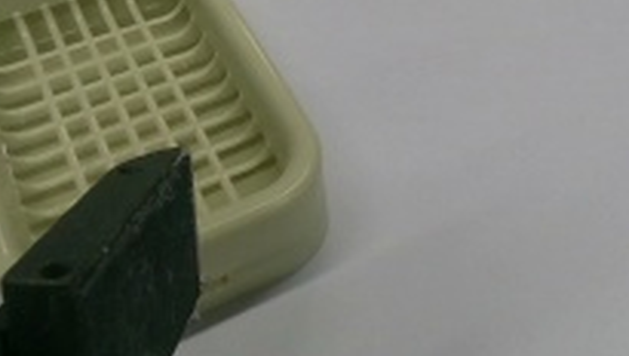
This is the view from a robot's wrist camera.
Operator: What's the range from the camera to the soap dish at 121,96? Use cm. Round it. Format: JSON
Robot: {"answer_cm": 21}
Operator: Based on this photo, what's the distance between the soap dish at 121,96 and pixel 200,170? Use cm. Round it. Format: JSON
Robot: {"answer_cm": 4}
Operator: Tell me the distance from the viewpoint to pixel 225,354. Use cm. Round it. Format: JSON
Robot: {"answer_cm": 17}
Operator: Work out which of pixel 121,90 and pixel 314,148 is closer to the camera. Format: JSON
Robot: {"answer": "pixel 314,148"}
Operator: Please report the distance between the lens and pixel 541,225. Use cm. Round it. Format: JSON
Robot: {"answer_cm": 20}
